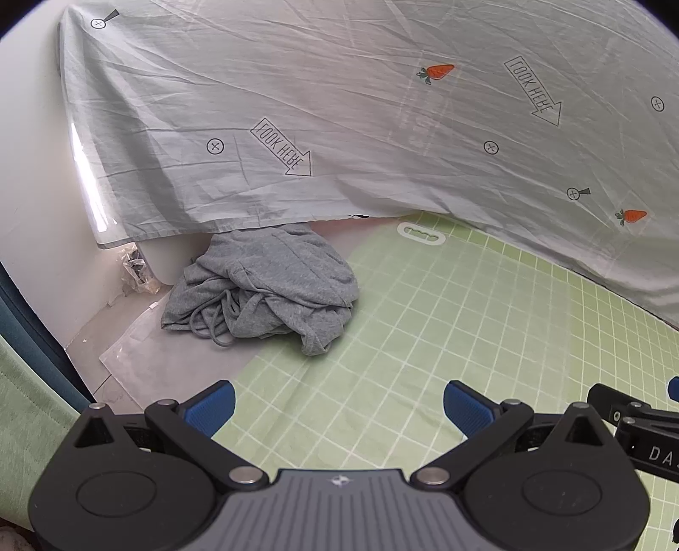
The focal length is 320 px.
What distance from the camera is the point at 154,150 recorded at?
1.202 feet

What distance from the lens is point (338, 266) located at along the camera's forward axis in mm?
487

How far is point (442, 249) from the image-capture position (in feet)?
1.88

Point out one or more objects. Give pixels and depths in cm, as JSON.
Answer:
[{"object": "crumpled grey garment", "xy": [263, 288], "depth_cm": 41.3}, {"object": "white handle cut-out", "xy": [421, 234], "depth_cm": 60.5}, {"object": "pale sheet", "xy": [382, 106], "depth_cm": 50.3}, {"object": "green grid mat", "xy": [446, 339], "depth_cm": 43.1}]

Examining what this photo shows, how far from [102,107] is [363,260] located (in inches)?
19.91

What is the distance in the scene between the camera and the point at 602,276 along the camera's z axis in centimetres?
49.3

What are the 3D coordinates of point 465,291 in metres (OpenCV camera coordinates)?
(0.209, -0.029, 0.495)

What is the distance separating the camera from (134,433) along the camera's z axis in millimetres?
77

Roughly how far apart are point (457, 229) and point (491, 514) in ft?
2.13

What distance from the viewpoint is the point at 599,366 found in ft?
1.25

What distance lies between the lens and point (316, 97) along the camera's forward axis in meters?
0.48

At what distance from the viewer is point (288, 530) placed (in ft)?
0.15

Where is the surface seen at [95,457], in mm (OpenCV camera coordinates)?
(-59, 36, 54)

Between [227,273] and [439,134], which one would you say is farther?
[439,134]

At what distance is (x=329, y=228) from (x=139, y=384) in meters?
0.45

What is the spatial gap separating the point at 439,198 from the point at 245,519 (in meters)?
0.65

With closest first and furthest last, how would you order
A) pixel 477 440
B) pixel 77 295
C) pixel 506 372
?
pixel 477 440
pixel 506 372
pixel 77 295

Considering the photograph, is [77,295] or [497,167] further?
[497,167]
